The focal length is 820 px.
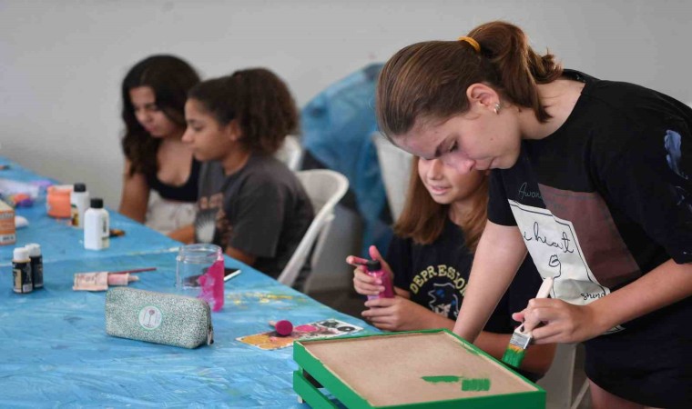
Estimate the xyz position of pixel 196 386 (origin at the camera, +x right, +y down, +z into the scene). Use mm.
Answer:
(-222, 270, 1213)

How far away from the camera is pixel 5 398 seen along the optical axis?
45.9 inches

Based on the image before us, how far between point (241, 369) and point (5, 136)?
2.61m

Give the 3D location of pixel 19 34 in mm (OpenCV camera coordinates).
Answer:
(-1359, -707, 3408)

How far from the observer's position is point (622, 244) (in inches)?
48.2

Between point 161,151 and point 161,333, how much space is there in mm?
1813

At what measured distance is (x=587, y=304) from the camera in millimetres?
1206

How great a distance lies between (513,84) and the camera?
1.16 meters

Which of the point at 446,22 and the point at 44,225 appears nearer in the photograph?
the point at 44,225

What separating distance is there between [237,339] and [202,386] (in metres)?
0.22

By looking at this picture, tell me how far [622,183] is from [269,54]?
288 cm

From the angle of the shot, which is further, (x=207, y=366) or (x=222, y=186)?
(x=222, y=186)

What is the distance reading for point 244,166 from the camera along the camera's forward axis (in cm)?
250

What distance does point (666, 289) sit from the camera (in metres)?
1.15

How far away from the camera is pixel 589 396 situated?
61.4 inches

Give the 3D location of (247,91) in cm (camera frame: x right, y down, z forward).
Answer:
(-31, -36, 257)

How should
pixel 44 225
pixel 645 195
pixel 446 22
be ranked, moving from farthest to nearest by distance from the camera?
1. pixel 446 22
2. pixel 44 225
3. pixel 645 195

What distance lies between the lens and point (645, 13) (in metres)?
4.12

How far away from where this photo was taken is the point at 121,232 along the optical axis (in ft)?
7.46

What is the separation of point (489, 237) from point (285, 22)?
104 inches

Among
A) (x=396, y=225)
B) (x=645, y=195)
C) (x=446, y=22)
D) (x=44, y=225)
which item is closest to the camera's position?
(x=645, y=195)

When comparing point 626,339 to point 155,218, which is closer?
point 626,339

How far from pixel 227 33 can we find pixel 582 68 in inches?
70.4
